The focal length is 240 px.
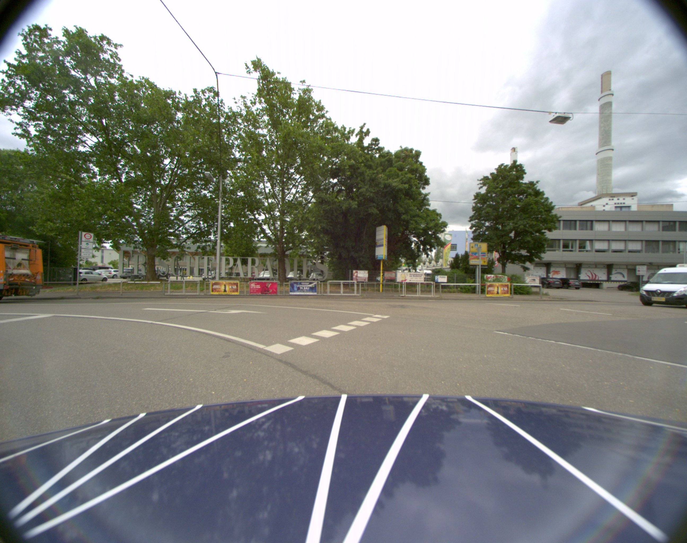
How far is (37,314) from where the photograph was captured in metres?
8.81

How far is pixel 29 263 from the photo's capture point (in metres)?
13.0

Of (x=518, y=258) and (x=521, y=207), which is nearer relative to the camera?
(x=521, y=207)

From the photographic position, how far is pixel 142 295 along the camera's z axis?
16488mm

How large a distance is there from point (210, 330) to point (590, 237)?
5421cm

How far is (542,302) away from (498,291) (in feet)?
10.1

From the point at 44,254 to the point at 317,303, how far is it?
15355mm

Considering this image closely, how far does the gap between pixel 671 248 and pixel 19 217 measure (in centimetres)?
8317

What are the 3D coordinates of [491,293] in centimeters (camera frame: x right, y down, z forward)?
(942, 124, 1551)

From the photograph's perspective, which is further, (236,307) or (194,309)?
(236,307)

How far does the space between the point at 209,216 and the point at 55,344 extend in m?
21.2

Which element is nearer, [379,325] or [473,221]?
[379,325]

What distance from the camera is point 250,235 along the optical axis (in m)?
21.9

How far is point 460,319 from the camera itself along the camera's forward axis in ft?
27.8

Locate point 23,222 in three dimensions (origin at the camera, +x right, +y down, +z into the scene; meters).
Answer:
(-28.85, -4.59, 21.64)

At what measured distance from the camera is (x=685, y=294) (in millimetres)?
13321

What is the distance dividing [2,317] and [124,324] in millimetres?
5105

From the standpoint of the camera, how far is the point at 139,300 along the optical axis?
1505cm

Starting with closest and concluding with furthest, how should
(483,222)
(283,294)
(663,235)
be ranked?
1. (283,294)
2. (483,222)
3. (663,235)

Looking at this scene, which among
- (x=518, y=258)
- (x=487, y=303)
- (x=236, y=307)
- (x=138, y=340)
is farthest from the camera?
(x=518, y=258)

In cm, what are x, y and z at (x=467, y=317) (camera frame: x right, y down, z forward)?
(453, 159, 895)

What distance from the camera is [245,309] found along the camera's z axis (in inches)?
406

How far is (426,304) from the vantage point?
43.3 feet
